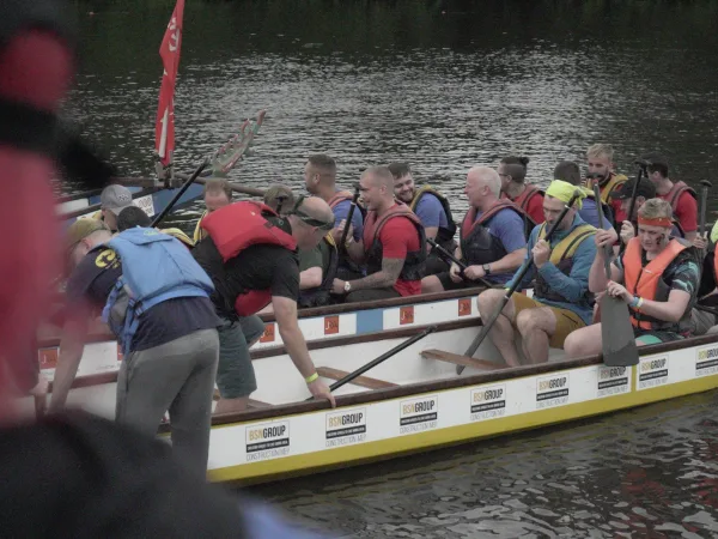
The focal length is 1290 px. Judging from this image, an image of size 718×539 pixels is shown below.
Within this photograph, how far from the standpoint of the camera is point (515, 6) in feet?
162

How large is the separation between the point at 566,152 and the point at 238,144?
13.8m

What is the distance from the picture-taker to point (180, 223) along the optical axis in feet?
57.5

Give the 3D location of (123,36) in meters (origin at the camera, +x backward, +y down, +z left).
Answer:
(-35.03, -6.29, 6.35)

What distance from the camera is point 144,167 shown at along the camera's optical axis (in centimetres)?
2035

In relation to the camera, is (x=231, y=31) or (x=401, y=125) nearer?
(x=401, y=125)

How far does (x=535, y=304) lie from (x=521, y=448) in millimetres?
1316

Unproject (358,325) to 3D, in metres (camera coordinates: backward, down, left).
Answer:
(-10.24, 0.44, 0.00)

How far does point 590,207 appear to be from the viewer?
35.4ft

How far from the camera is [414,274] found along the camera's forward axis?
10430mm

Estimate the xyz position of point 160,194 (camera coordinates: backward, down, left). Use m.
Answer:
(-15.15, -0.87, 2.32)

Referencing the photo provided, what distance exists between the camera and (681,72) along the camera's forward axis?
32203 millimetres

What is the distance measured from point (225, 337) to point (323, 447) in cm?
123

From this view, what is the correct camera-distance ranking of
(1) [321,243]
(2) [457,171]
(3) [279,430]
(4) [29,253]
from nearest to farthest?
(4) [29,253], (3) [279,430], (1) [321,243], (2) [457,171]

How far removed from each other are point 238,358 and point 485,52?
101 ft

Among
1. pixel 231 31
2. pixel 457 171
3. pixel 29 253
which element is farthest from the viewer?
pixel 231 31

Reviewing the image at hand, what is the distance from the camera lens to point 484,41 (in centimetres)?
3955

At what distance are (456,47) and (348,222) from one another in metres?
28.5

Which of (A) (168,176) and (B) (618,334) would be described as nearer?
(B) (618,334)

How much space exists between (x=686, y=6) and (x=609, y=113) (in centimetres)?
2387

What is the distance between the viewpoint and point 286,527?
30.7 inches

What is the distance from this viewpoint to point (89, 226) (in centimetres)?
461

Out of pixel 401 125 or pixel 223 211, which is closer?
pixel 223 211
